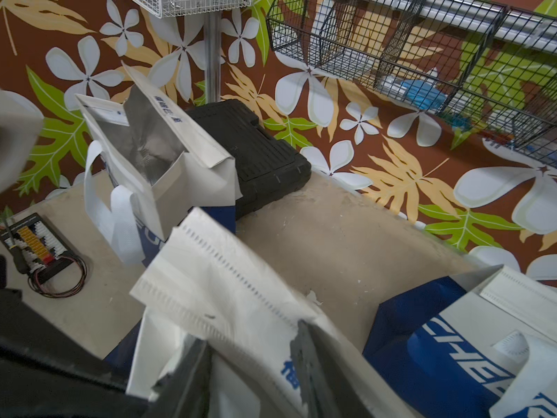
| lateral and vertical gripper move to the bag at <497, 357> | Right 24 cm / down 14 cm |
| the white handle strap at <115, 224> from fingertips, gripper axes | Left 16 cm / down 4 cm / forward 16 cm |
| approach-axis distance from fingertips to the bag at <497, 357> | 9 cm |
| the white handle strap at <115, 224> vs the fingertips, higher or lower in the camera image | Higher |
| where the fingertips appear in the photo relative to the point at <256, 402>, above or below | Above |
